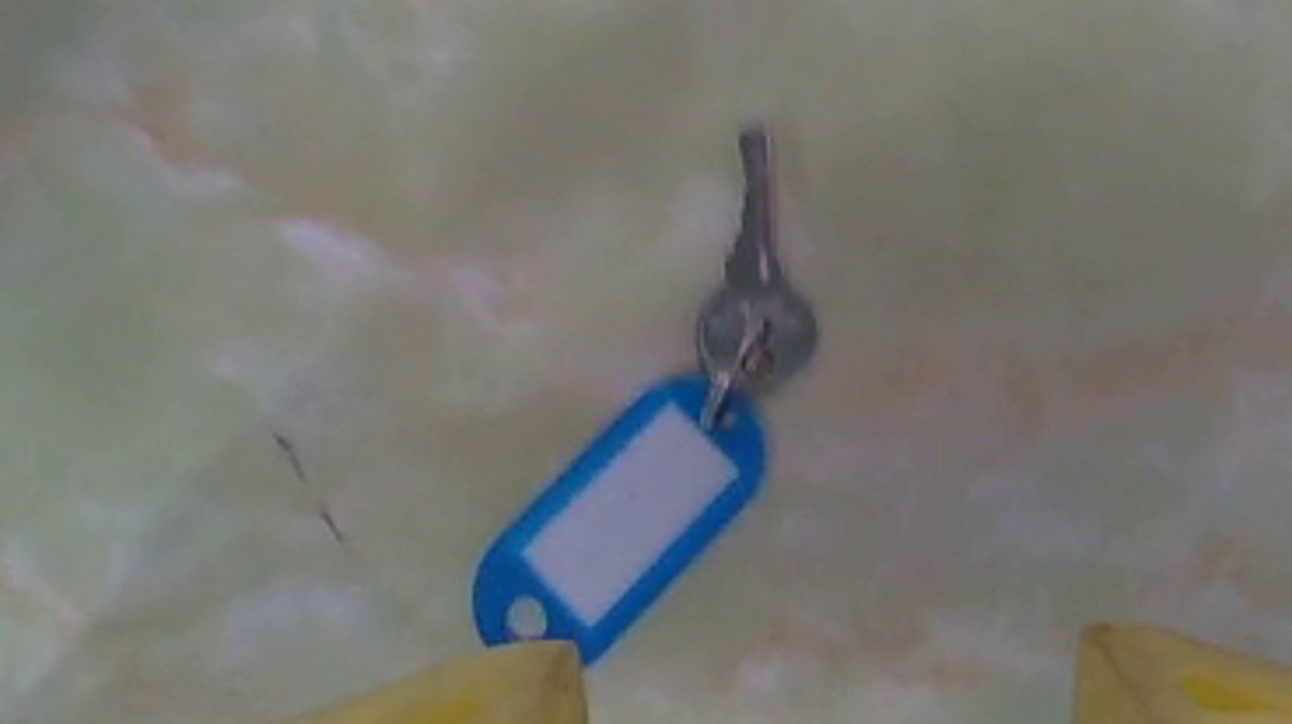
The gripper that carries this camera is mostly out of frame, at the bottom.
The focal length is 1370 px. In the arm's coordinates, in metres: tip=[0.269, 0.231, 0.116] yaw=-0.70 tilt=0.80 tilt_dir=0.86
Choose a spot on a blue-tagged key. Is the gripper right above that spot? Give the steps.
Blue-tagged key: at (621, 515)
Going straight down, the gripper lands at: (826, 693)
Offset right in the image ≈ -0.028 m
Offset up in the image ≈ 0.024 m
Image right, in the arm's axes = (cos(yaw), sin(yaw)) = (cos(-0.70), sin(-0.70)) = (0.765, -0.644)
Image up, in the arm's axes = (-sin(yaw), cos(yaw)) = (0.644, 0.765)
Move = offset right · image right + offset up · image up = -0.028 · (0.765, -0.644) + 0.024 · (0.644, 0.765) = (-0.006, 0.036) m
Goal = tip + move = (0.269, 0.231) + (-0.006, 0.036) = (0.263, 0.267) m
Length of the move = √((-0.006)² + 0.036²) = 0.036 m
Lined up (within 0.02 m)? 0.036 ≥ 0.02, so no
